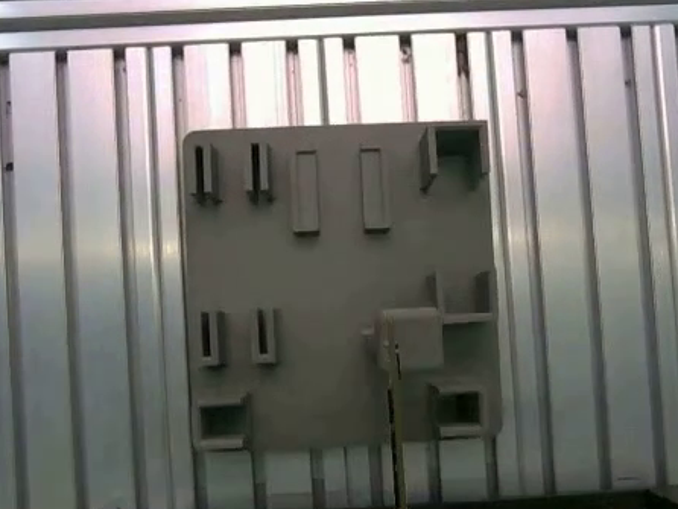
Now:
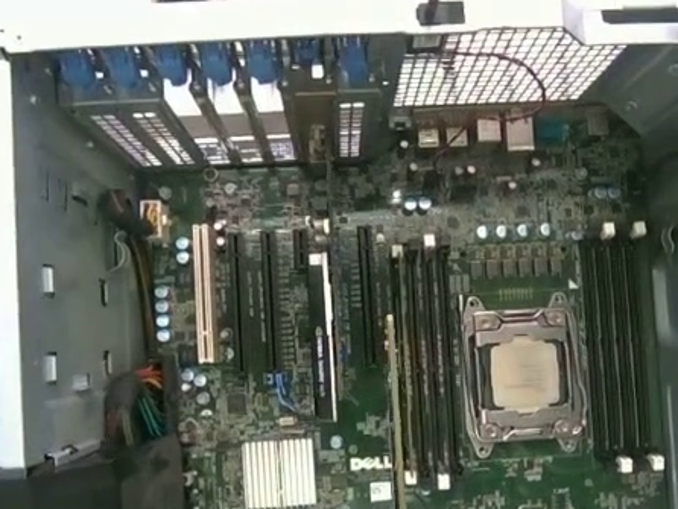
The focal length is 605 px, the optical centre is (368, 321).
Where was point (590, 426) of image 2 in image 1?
out of view
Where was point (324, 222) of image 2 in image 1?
out of view
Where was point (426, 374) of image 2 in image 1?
out of view
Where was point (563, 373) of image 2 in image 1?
out of view
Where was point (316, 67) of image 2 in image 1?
out of view
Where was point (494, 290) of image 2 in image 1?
out of view
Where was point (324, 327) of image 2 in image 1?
out of view
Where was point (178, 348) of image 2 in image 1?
out of view
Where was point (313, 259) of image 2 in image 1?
out of view
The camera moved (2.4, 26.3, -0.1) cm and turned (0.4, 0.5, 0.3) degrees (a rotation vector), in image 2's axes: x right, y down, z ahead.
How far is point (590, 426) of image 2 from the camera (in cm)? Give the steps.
Match in image 1: out of view, so can't triangulate
Depth by eye ≈ 38.8 cm
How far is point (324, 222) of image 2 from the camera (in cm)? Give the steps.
Match in image 1: out of view, so can't triangulate
Depth by eye ≈ 31.8 cm
